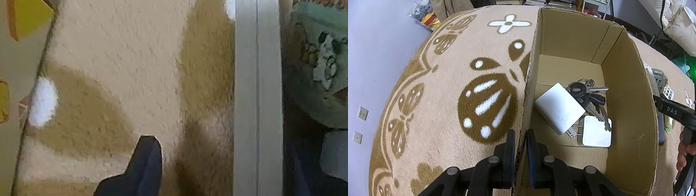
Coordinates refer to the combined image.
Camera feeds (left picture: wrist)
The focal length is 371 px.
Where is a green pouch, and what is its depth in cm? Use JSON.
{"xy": [344, 50], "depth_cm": 11.1}
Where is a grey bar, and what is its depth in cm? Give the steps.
Location: (256, 134)
Edge pixels: (233, 131), (284, 131)
Size in pixels = 284 - 233 = 51 px
Actual size ≈ 1.6 cm
Distance from the camera = focal length * actual size / size in pixels = 371 * 1.6 / 51 = 11.6 cm
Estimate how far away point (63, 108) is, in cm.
17.4
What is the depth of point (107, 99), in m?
0.172
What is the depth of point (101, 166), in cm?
15.9
